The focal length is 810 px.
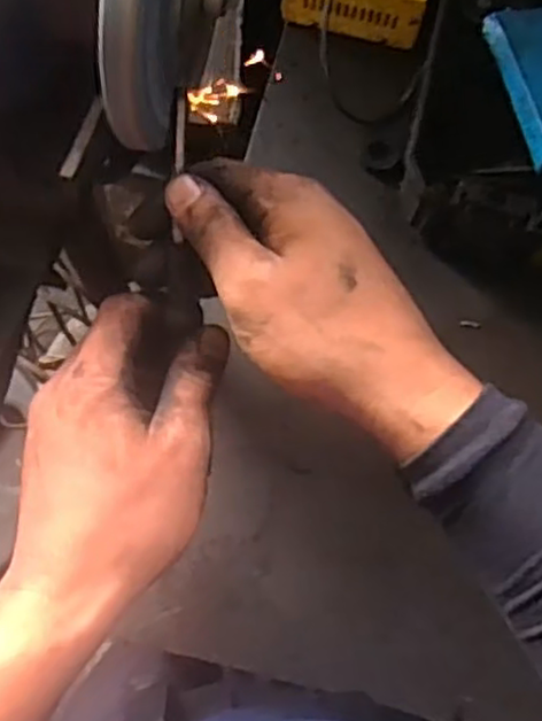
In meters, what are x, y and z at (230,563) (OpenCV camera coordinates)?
(-0.033, 0.165, 0.667)

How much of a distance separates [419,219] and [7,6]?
46.6 centimetres

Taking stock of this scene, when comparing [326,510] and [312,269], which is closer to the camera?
[312,269]

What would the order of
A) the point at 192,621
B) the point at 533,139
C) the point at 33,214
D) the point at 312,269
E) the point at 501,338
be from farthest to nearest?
the point at 501,338, the point at 192,621, the point at 533,139, the point at 33,214, the point at 312,269

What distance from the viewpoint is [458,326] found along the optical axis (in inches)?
28.76

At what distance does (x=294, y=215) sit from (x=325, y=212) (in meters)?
0.014

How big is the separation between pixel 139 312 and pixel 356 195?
16.59 inches

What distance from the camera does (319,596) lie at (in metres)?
0.669

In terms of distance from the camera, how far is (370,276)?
0.333 meters

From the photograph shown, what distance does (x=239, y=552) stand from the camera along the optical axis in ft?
2.194

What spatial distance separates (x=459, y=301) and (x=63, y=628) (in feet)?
1.645

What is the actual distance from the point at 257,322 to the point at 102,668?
594 millimetres

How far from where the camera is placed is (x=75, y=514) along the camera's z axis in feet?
1.108

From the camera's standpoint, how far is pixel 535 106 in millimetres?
595

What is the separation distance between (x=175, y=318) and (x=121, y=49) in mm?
135

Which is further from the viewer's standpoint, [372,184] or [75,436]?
[372,184]

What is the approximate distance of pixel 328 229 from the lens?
334 millimetres

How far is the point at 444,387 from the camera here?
0.327 m

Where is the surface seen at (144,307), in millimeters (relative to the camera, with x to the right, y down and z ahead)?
(-61, -26, 389)

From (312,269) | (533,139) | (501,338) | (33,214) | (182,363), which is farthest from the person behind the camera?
(501,338)

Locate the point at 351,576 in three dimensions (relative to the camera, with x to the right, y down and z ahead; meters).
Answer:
(0.067, 0.178, 0.672)

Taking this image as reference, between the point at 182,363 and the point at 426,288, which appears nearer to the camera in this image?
the point at 182,363

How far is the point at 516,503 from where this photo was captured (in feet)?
1.052
